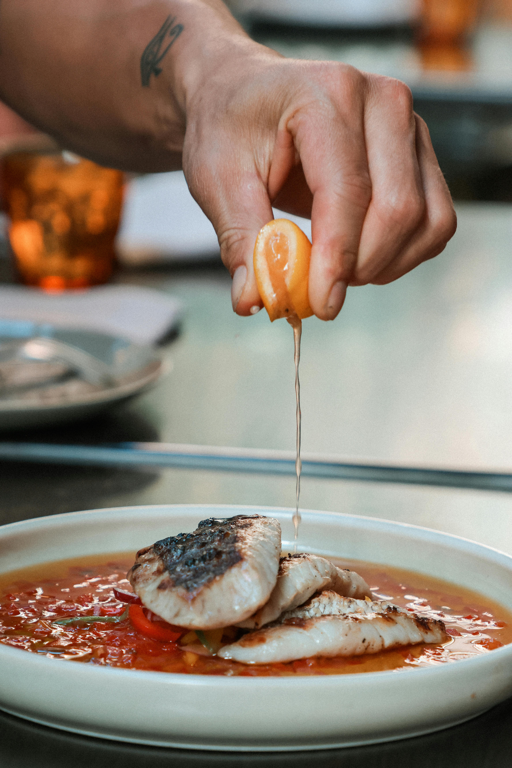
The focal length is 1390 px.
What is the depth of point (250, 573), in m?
0.550
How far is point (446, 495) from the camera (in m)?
0.793
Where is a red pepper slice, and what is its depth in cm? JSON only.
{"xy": [153, 626], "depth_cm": 57.0}
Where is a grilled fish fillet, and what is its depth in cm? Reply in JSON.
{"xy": [335, 631], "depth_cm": 55.8}
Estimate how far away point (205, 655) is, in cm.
56.1
